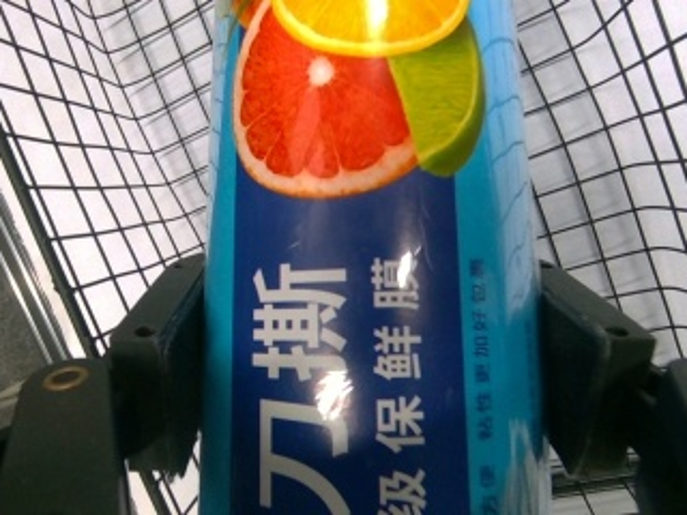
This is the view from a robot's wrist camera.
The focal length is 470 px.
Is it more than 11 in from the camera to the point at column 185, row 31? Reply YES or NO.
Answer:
NO
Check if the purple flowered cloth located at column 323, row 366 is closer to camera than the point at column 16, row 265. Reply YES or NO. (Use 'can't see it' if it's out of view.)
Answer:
can't see it
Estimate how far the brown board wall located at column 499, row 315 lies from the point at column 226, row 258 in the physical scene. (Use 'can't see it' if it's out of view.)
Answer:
can't see it
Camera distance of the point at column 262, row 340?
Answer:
~2.4 in
